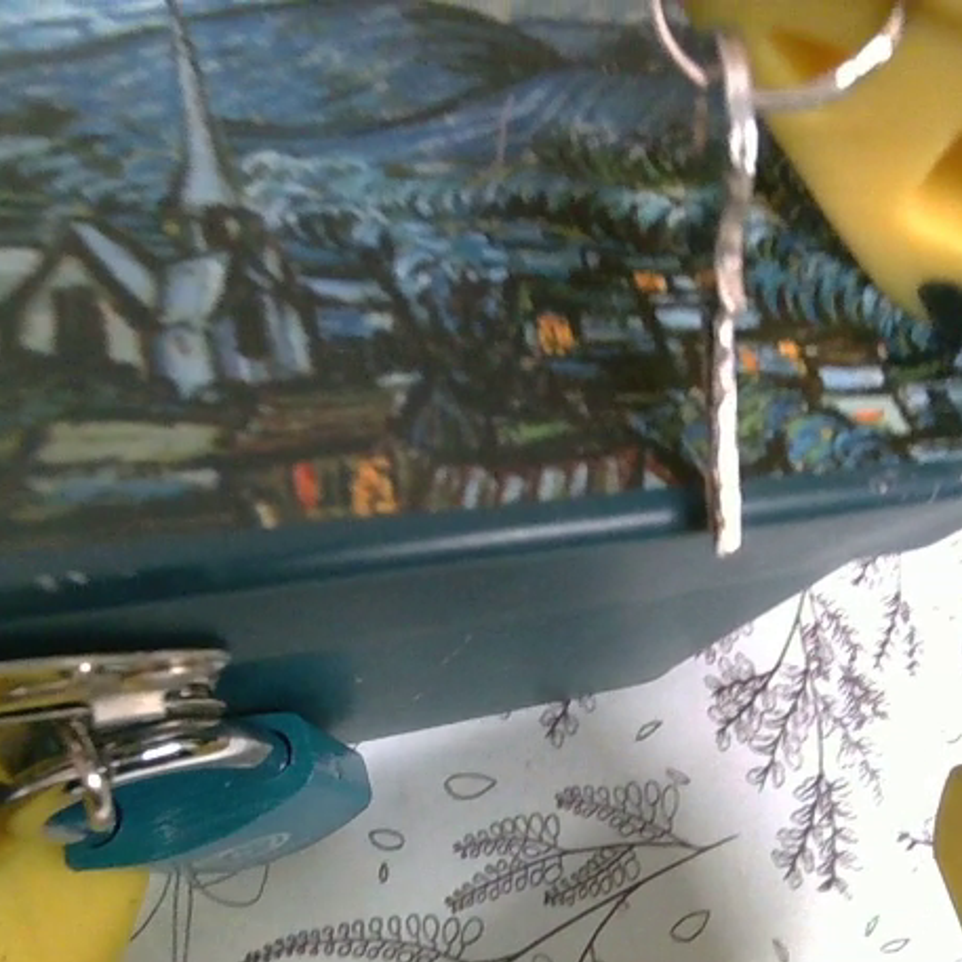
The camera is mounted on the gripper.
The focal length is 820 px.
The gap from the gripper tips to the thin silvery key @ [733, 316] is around 6.0 centimeters.
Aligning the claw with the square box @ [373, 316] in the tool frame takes 1.2 centimeters left and 6.0 centimeters up.
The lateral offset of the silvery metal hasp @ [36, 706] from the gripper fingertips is 3.6 centimeters left.
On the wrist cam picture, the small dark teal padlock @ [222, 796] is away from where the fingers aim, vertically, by 1.6 centimeters up.
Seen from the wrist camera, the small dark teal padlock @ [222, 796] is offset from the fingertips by 3.0 centimeters left.
